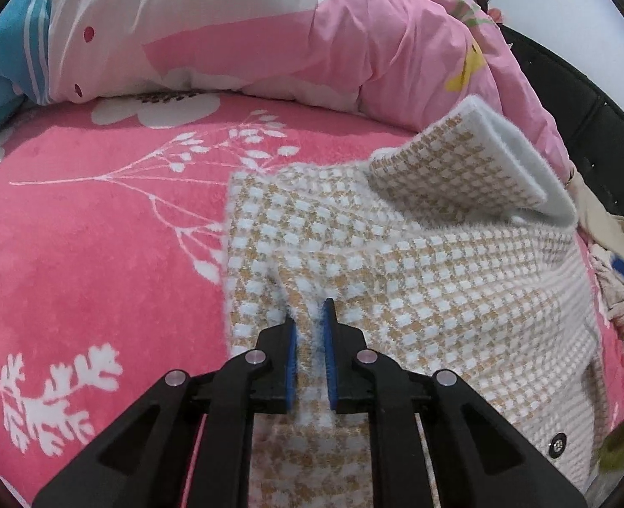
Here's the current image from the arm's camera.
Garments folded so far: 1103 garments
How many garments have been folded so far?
A total of 1103 garments have been folded so far.

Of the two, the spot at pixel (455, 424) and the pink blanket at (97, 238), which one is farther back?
Of the spot at pixel (455, 424) and the pink blanket at (97, 238), the camera is farther from the pink blanket at (97, 238).

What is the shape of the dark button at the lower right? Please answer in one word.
Round

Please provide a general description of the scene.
A black two-fingered gripper is positioned over a beige and white checked garment lying on a pink surface with white leaf and branch patterns. A pink and white printed fabric is bunched up behind the garment, and a dark, padded-looking panel is visible at the upper right.

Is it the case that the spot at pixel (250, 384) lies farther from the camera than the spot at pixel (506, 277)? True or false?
false

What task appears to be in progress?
The gripper appears to be handling or folding a garment on a bed.

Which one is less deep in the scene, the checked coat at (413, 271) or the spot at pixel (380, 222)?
Of the checked coat at (413, 271) and the spot at pixel (380, 222), the shallower in depth is the checked coat at (413, 271).

